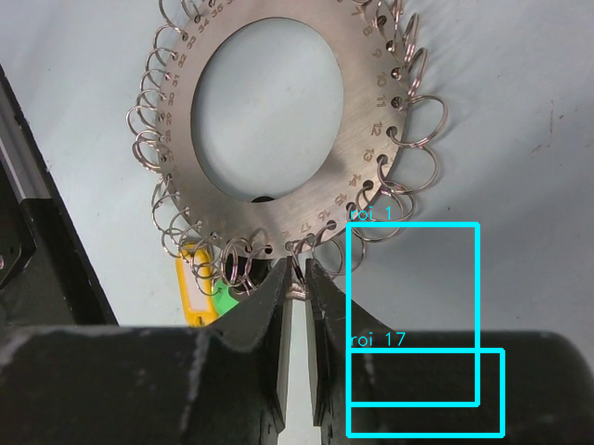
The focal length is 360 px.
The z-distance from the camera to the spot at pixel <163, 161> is 20.7 cm.
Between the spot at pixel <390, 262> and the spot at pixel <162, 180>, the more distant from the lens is the spot at pixel <162, 180>.
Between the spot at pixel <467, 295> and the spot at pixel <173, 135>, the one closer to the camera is the spot at pixel <467, 295>.
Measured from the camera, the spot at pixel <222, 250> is 18.8 cm away.
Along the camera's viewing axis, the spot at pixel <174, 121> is 20.4 cm out.
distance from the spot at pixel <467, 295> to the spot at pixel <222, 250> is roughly 11.7 cm
